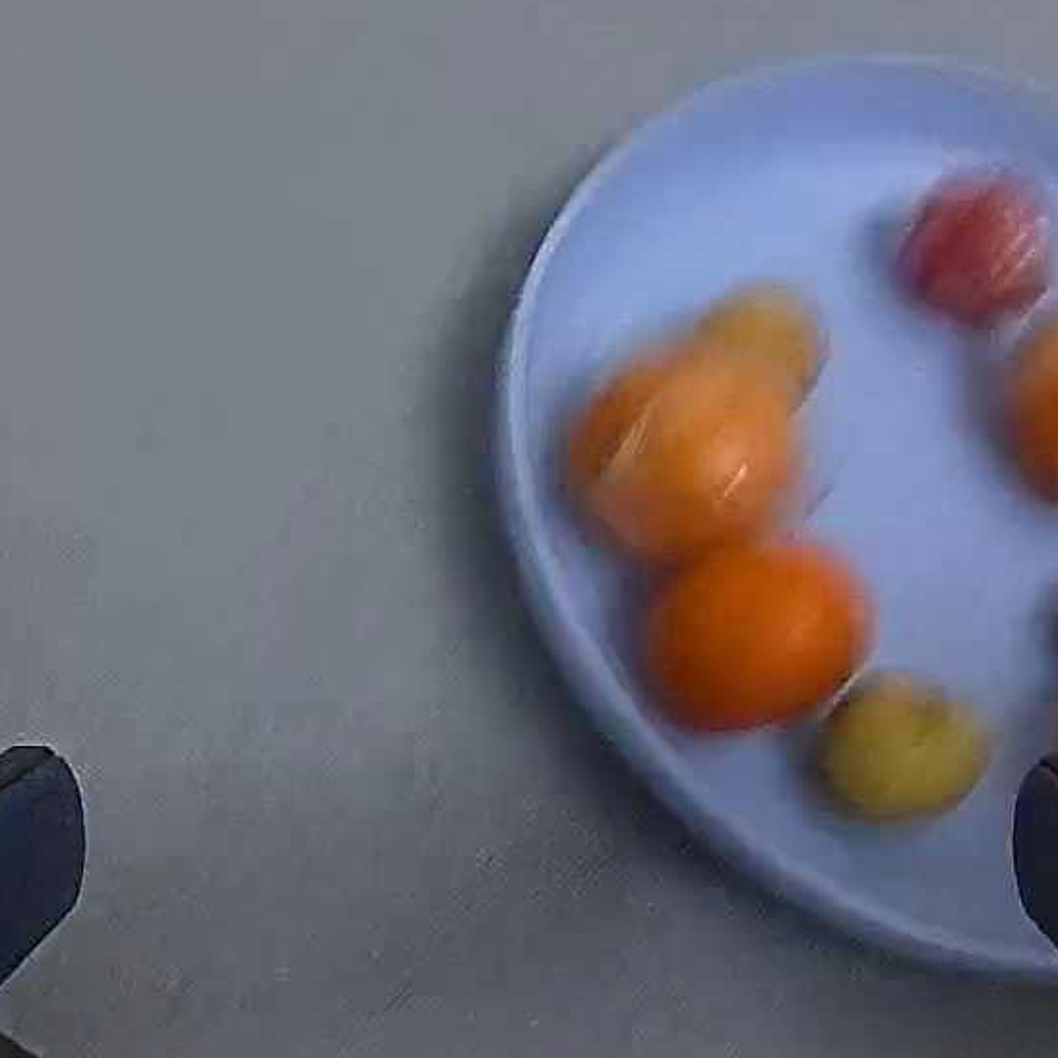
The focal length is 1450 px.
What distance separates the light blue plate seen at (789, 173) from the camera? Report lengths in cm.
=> 30.6 centimetres
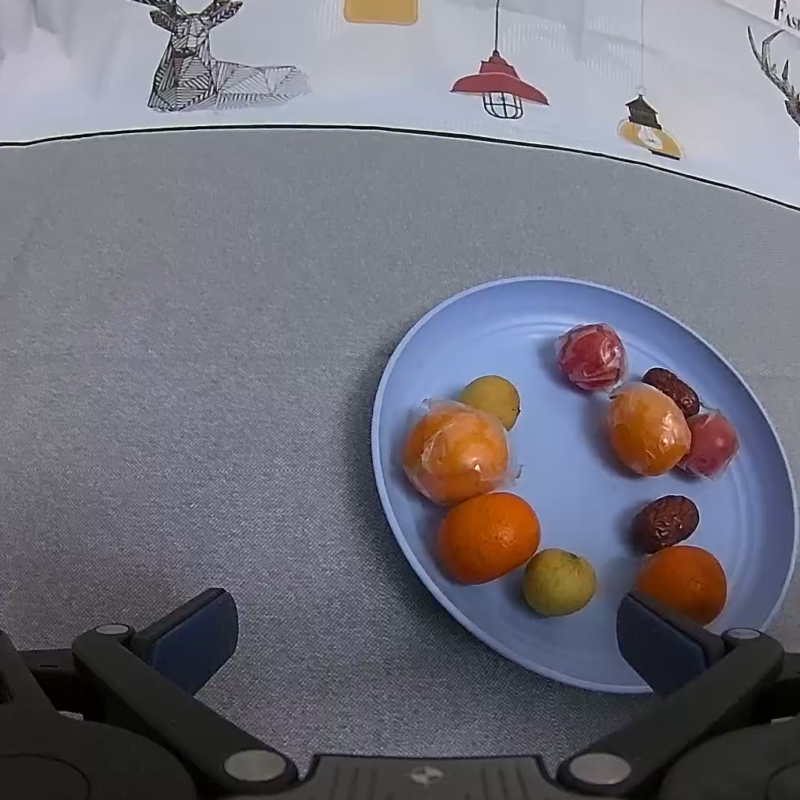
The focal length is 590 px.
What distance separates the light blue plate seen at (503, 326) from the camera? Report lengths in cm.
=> 27.9 centimetres
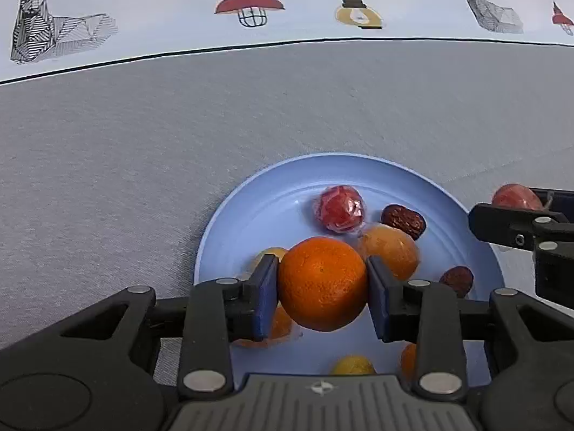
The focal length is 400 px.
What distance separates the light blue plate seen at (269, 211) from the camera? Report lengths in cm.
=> 26.7 centimetres
